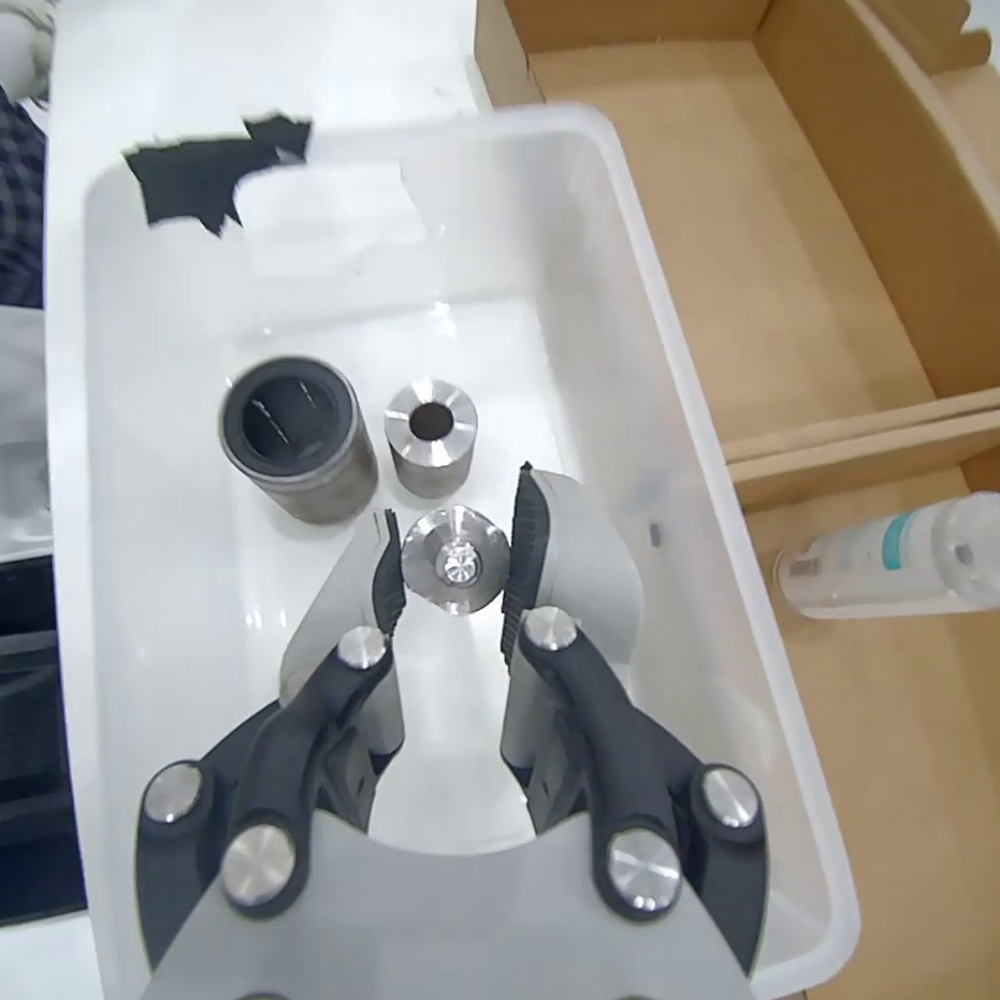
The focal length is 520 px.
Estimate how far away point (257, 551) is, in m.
0.242
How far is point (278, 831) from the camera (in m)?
0.059
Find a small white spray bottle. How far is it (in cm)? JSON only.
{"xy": [966, 556], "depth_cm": 15.5}
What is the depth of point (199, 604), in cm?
21.6
